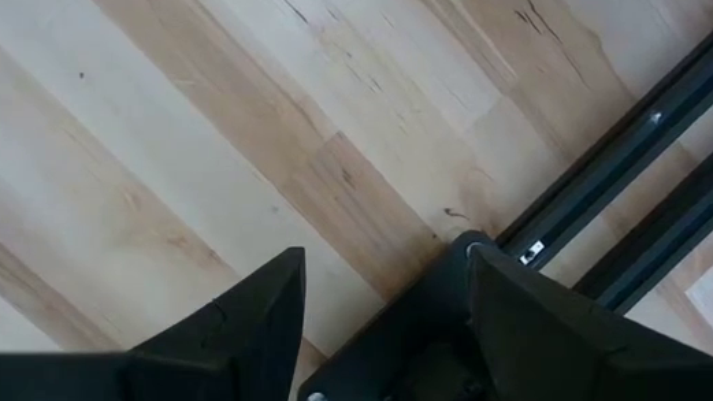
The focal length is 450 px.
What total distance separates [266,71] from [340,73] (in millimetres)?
36

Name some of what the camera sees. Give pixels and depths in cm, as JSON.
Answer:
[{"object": "black frame rail", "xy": [669, 201], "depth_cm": 26.2}]

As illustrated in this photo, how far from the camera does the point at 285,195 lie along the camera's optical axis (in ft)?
0.753

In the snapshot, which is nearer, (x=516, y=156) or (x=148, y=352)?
(x=148, y=352)

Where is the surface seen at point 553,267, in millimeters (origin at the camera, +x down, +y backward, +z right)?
(38, -262, 112)

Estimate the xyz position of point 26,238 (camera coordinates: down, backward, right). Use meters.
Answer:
(0.019, -0.212, -0.159)

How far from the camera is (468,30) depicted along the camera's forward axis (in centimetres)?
23.1

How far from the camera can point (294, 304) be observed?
9.4 centimetres

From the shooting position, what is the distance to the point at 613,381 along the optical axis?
0.056 m

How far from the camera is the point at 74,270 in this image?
0.218 m

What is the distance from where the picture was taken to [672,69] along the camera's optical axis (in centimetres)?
25.4

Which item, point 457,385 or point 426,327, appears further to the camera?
point 426,327

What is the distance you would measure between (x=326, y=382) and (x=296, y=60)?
0.158 meters

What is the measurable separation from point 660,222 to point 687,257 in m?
0.041

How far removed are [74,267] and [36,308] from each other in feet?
0.093

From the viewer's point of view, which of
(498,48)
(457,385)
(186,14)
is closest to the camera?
(457,385)

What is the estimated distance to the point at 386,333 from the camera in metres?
0.225

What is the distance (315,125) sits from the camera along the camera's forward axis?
0.741 ft
